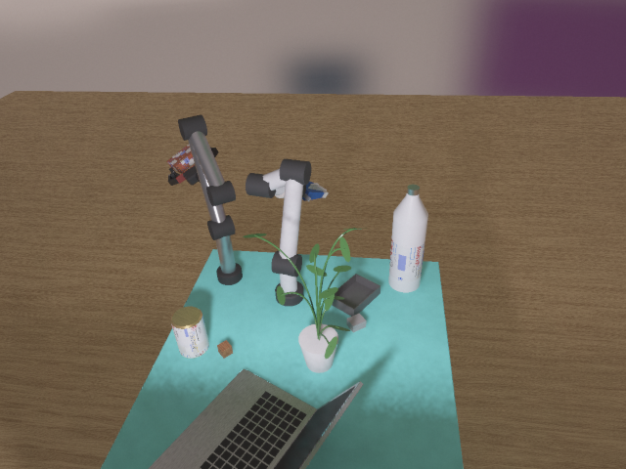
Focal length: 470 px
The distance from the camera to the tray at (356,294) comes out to 1.32 meters.
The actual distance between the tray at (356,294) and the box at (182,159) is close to 0.66 meters.
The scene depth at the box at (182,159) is 1.43 meters.
